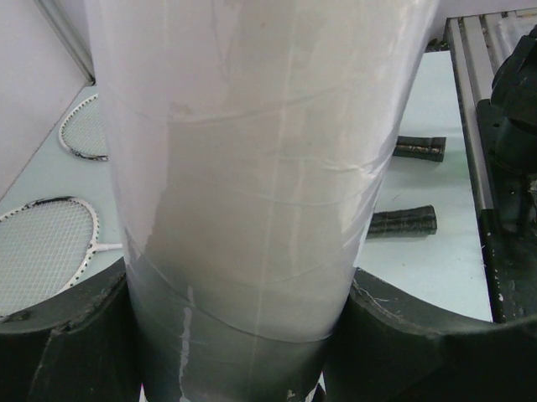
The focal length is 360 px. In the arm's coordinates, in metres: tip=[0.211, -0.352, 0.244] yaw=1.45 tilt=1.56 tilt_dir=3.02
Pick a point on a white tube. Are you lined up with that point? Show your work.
White tube: pixel (256, 87)
Going straight down, the gripper lands at: (308, 376)
Gap right in the image ≈ 0.031 m (as if seen from straight overhead; perspective puts the point's pixel left of the landing spot)
Gap up in the image ≈ -0.036 m (as if seen from straight overhead; perspective puts the point's pixel above the landing spot)
Image right, in the arm's axes = (cos(yaw), sin(yaw)) = (cos(1.45), sin(1.45)) = (0.121, 0.993)
Image up, in the arm's axes = (-sin(yaw), cos(yaw)) = (-0.993, 0.121)
Move = gap right × image right + gap up × image up = 0.031 × (0.121, 0.993) + (-0.036) × (-0.993, 0.121) = (0.039, 0.026) m
New position = tip + move = (0.211, -0.352) + (0.039, 0.026) = (0.250, -0.326) m
Length of the move = √(0.039² + 0.026²) = 0.047 m
Lined up (within 0.02 m)? 0.047 ≥ 0.02, so no
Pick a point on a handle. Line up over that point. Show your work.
Handle: pixel (414, 146)
Going straight down, the gripper lands at: (308, 376)
Gap right in the image ≈ 0.159 m
Gap up in the image ≈ 0.241 m
Image right, in the arm's axes = (cos(yaw), sin(yaw)) = (cos(1.45), sin(1.45)) = (0.121, 0.993)
Image up, in the arm's axes = (-sin(yaw), cos(yaw)) = (-0.993, 0.121)
Move = gap right × image right + gap up × image up = 0.159 × (0.121, 0.993) + 0.241 × (-0.993, 0.121) = (-0.220, 0.187) m
New position = tip + move = (0.211, -0.352) + (-0.220, 0.187) = (-0.009, -0.165) m
Length of the move = √((-0.220)² + 0.187²) = 0.289 m
Lined up to begin with (within 0.02 m)? 0.289 ≥ 0.02, so no
